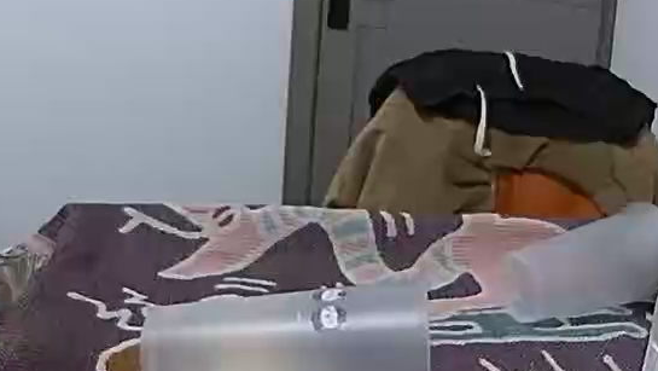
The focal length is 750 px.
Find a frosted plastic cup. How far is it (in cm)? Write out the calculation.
Location: (342, 353)
Edges: (141, 355), (429, 355)
Apparent span = 429 − 141 = 288 px
Physical span ≈ 15.3 cm
Distance from the camera = focal length × physical span / apparent span = 750 × 15.3 / 288 = 39.8 cm
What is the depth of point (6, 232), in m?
1.891
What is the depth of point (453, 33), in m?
1.886
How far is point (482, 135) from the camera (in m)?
1.242
